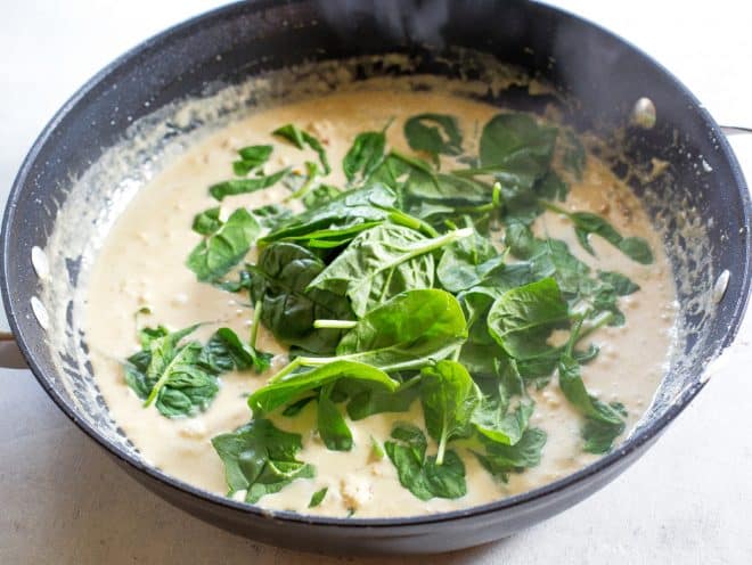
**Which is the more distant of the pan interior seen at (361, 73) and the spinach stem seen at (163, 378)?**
Probably the pan interior.

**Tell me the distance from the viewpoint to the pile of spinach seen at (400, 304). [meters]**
0.525 m or so.

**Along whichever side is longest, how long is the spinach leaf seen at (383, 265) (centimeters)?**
I'd guess 6.1 cm.

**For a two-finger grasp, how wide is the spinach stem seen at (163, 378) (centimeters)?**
0.3 cm wide.

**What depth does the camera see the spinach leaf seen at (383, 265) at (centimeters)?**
It's about 53.8 cm away.

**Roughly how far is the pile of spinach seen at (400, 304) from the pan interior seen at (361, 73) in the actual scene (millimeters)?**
My estimate is 177 mm.

